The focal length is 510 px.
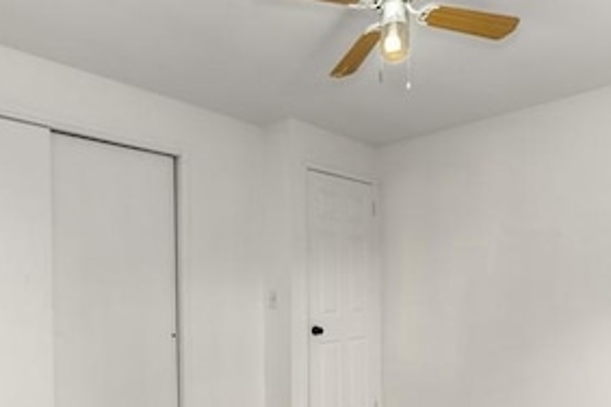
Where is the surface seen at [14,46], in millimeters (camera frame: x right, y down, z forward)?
(-1355, -696, 2570)

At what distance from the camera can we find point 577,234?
3040 mm

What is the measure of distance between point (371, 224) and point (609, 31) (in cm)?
205

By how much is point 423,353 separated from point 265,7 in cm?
260

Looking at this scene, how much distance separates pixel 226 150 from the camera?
346cm

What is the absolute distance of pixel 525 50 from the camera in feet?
8.56

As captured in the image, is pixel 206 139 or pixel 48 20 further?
pixel 206 139

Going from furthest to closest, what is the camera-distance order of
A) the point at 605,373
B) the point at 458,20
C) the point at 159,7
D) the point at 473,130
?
1. the point at 473,130
2. the point at 605,373
3. the point at 159,7
4. the point at 458,20

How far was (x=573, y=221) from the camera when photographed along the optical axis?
3.07 metres

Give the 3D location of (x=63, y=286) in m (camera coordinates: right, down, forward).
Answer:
(-1.26, 0.46, 2.65)

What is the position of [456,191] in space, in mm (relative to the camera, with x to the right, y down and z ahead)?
(1075, -48, 3664)

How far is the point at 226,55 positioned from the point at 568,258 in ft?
7.46

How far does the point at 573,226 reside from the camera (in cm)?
307

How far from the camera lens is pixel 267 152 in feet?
12.0

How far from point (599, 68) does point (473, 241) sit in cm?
125

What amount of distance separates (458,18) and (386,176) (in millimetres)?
2345

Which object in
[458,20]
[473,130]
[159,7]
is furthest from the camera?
[473,130]

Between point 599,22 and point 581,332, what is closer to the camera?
point 599,22

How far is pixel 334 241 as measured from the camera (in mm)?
3752

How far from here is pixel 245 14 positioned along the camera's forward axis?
2263mm

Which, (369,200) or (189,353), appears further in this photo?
(369,200)

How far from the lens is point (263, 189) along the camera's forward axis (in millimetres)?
3624

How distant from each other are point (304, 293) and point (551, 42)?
2.00 meters
